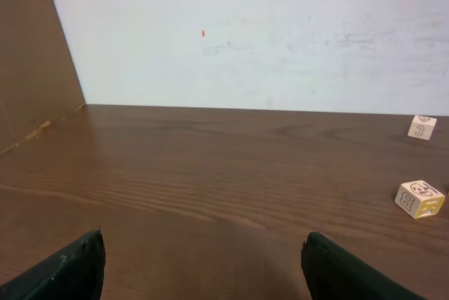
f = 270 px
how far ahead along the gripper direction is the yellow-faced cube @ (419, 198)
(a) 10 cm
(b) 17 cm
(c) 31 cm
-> b
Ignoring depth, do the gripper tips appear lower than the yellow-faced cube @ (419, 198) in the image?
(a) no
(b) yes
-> b
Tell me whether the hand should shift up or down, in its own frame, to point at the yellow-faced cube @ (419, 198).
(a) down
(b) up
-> a
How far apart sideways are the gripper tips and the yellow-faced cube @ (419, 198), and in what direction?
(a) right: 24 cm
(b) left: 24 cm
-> a
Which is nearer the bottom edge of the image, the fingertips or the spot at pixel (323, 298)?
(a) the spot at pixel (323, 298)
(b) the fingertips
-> a
